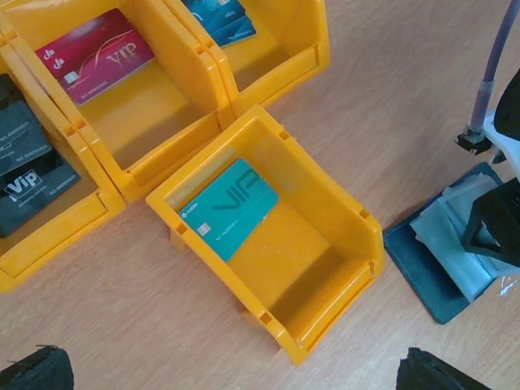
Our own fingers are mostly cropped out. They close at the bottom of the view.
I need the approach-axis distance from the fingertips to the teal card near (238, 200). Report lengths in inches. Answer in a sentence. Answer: To be level with the teal card near (238, 200), the gripper must still advance 10.9 in.
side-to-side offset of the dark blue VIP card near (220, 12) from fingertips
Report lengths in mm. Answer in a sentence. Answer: The side offset from the fingertips to the dark blue VIP card near (220, 12) works out to 19 mm left.
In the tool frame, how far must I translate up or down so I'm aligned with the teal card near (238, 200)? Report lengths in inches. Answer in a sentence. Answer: The gripper's vertical error to the teal card near (238, 200), expressed in its own frame, is 2.5 in down.
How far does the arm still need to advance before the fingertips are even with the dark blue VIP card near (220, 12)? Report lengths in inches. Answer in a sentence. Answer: The fingertips would come level with the dark blue VIP card near (220, 12) after a forward move of 15.5 in.
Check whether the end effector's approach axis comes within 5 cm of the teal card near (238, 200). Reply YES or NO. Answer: NO.
